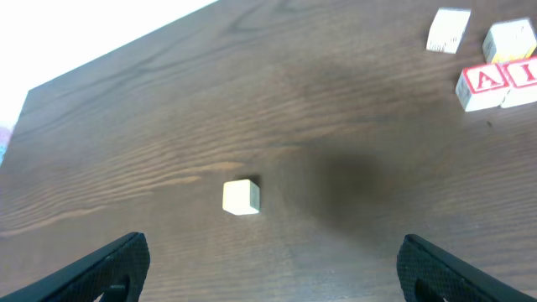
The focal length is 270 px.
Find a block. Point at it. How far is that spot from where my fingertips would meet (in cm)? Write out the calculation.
Where the fingertips would meet: at (268, 248), depth ≈ 9.5 cm
Block: at (241, 190), depth ≈ 28.8 cm
Forward = object depth - fingertip depth = 28.8 - 9.5 = 19.3 cm
Right of the fingertips ≈ -3.0 cm
Down from the fingertips ≈ 0.7 cm
Distance = √(forward² + right² + down²) = √(19.3² + (-3.0)² + 0.7²) = 19.5 cm
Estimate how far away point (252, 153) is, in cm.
33.9
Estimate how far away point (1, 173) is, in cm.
51.5
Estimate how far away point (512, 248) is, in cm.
21.7
